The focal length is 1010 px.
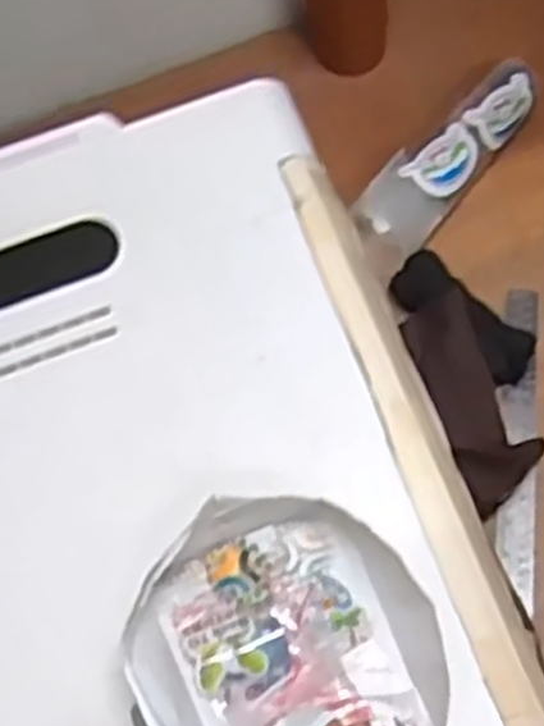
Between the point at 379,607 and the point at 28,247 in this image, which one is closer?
the point at 379,607

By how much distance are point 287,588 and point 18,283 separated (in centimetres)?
27.6

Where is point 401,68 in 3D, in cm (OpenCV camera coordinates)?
(11.9, -26.1, 96.5)

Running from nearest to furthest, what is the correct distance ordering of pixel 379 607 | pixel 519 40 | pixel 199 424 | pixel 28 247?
pixel 379 607 → pixel 199 424 → pixel 28 247 → pixel 519 40

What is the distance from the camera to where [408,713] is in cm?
54.3

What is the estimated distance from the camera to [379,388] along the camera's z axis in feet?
2.075

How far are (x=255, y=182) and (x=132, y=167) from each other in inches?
3.27

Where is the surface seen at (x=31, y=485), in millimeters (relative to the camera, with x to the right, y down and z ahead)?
(-148, 77, 642)

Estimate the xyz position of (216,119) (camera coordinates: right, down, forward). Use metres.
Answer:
(-0.034, -0.158, 0.718)

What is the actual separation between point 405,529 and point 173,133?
12.30 inches

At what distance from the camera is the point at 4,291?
0.697 meters

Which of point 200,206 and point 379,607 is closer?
point 379,607

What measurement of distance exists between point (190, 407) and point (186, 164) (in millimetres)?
170

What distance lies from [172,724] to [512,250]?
514mm

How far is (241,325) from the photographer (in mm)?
661

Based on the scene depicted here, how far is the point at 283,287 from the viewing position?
667 mm

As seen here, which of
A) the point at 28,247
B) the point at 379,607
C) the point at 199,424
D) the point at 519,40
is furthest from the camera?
the point at 519,40

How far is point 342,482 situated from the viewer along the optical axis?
0.607m

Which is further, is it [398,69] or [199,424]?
[398,69]

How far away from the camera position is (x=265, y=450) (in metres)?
0.624

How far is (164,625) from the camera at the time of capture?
572 mm

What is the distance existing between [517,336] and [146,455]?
318mm

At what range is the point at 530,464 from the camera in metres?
0.762
